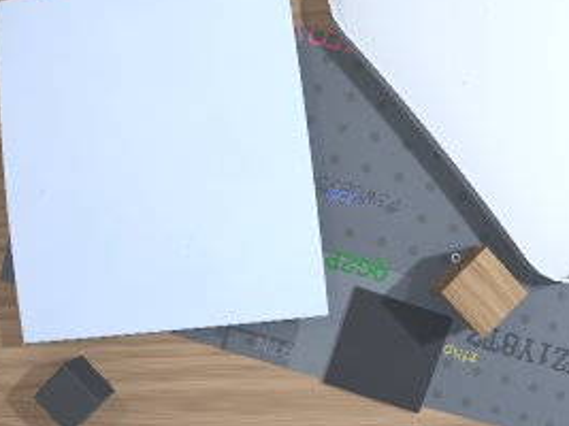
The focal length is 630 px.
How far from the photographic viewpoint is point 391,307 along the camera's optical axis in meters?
0.377

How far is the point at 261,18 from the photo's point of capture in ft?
1.212

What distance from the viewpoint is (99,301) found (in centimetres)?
37.0

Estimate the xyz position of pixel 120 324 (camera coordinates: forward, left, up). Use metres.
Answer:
(0.369, 0.100, -0.068)

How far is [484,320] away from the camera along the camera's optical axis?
0.339 metres

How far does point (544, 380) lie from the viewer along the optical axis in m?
0.370

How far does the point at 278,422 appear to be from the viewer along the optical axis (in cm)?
38.3

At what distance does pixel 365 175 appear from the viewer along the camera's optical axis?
0.384 meters

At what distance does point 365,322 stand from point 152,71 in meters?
0.202

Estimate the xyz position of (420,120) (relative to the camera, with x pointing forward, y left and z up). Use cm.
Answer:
(36.5, -8.1, 5.6)

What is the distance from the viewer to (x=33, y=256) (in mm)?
374
